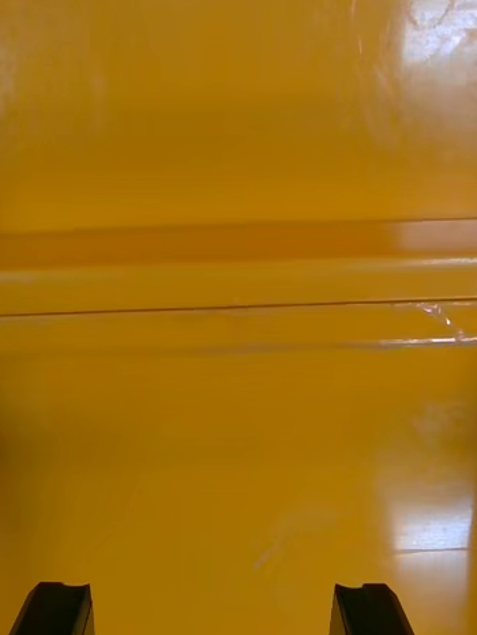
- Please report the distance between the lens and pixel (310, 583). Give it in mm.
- Roughly 289 millimetres from the viewpoint.
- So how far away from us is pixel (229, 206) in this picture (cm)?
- That's 23.3 centimetres.
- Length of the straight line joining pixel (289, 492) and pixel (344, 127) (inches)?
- ~6.9 inches
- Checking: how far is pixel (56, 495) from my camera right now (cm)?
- Maybe 26.7 centimetres.
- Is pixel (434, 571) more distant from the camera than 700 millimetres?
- no
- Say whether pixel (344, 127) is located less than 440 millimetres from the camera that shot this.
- yes
